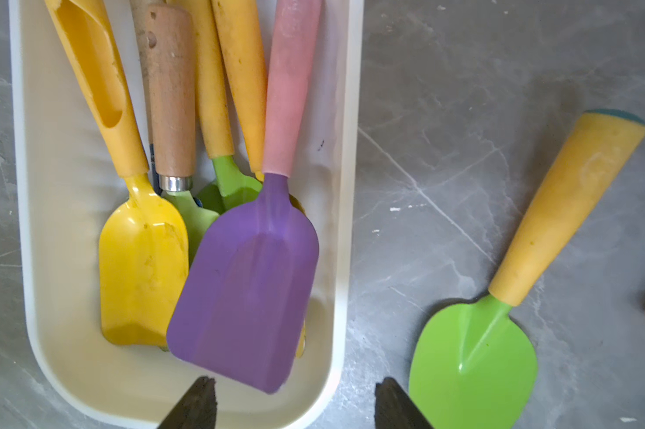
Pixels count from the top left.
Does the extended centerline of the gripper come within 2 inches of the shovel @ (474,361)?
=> No
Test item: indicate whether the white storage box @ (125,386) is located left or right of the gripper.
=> Left
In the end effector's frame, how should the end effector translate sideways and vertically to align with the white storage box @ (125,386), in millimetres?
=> Left by 95 millimetres and down by 64 millimetres
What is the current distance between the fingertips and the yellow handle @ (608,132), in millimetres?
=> About 182 millimetres
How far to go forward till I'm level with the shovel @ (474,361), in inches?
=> About 3 inches
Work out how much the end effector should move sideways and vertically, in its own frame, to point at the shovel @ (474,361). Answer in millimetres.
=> Right by 119 millimetres and down by 71 millimetres
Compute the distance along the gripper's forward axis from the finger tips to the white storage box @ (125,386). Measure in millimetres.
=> About 49 millimetres
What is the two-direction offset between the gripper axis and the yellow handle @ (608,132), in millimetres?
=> Right by 150 millimetres and up by 63 millimetres
